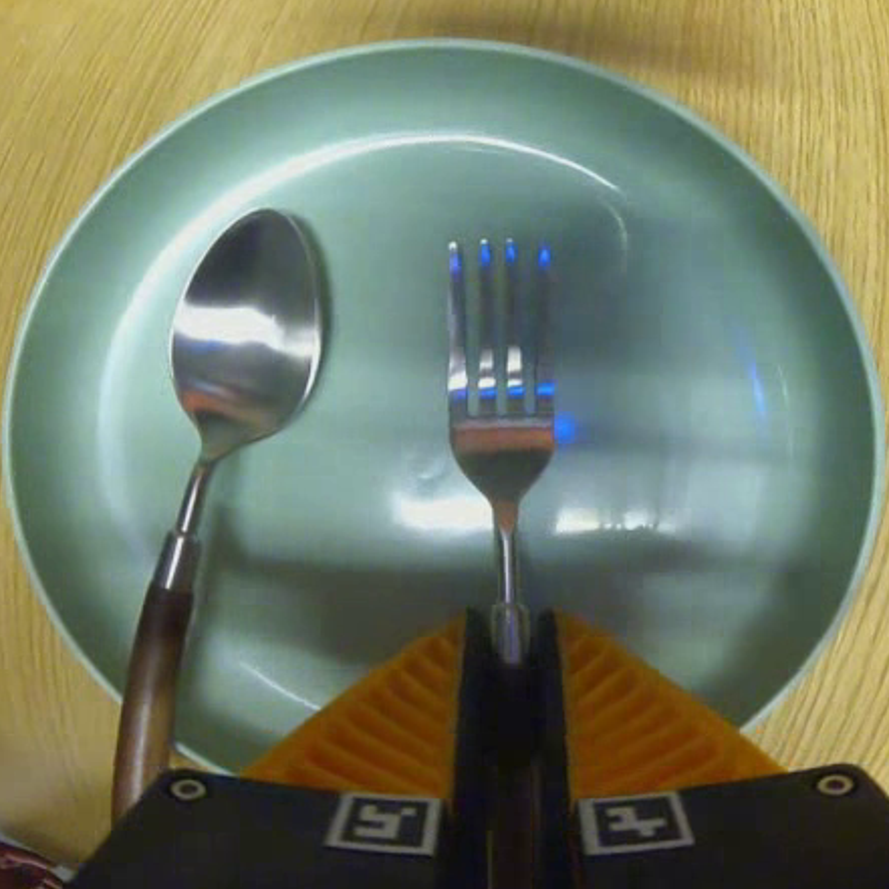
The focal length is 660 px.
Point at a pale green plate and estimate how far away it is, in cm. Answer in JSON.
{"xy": [422, 146], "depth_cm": 16.4}
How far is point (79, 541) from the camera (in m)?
0.141
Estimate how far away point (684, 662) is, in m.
0.147
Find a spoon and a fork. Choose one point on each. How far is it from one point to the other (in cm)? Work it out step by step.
Spoon: pixel (242, 353), depth ≈ 15.5 cm
Fork: pixel (502, 343), depth ≈ 16.1 cm
Offset across the image ≈ 6.5 cm
Depth offset = 16.1 − 15.5 = 0.6 cm
Total distance = √(offset across the image² + depth offset²) = √(6.5² + 0.6²) = 6.5 cm
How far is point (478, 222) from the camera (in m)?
0.164
